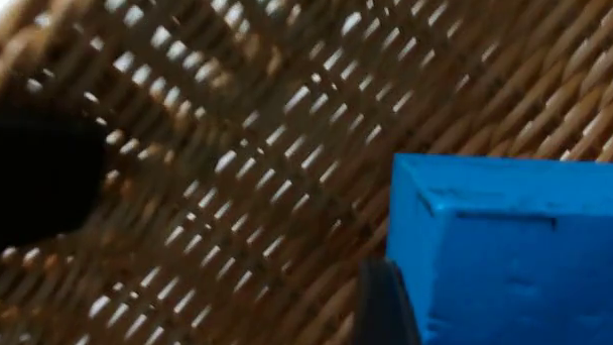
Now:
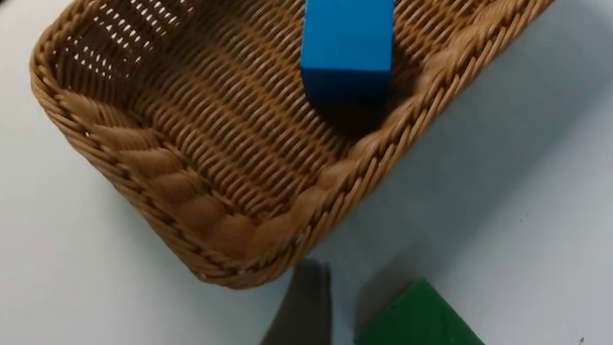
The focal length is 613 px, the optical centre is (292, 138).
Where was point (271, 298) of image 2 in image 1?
out of view
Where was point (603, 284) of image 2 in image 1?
out of view
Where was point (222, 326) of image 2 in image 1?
out of view
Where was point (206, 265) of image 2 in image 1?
out of view
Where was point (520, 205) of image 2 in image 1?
out of view
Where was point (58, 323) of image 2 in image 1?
out of view
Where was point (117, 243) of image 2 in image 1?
out of view
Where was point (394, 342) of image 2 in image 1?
out of view
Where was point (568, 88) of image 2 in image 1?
out of view
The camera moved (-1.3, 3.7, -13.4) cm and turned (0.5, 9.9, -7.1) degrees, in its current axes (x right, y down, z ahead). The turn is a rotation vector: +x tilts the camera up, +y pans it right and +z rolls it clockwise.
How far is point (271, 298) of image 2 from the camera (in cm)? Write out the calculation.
Match in image 1: out of view, so can't triangulate
Estimated depth ≈ 37.0 cm
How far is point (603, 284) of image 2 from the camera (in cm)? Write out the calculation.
Match in image 1: out of view, so can't triangulate
Estimated depth ≈ 35.5 cm
